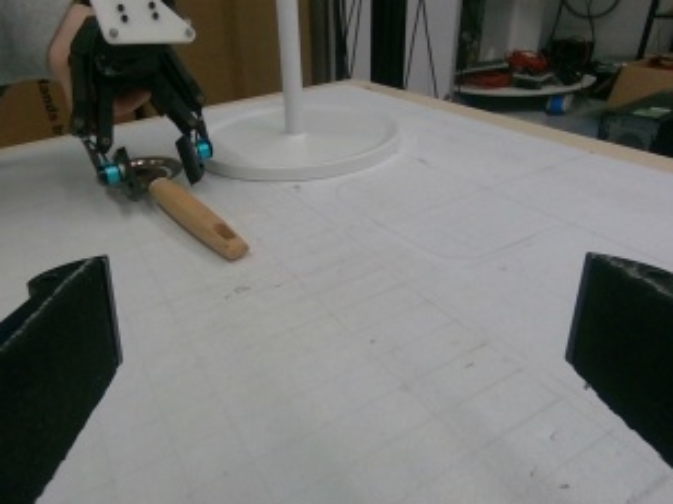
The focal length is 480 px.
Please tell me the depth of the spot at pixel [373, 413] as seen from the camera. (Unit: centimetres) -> about 19.3 centimetres
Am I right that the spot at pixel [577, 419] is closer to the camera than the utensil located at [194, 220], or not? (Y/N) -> Y
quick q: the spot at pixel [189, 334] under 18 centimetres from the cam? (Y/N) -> N
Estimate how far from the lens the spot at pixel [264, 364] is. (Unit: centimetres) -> about 21.7 centimetres
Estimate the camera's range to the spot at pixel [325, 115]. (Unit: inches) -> about 21.1 inches
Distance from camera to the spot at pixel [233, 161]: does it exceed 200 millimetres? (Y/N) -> Y
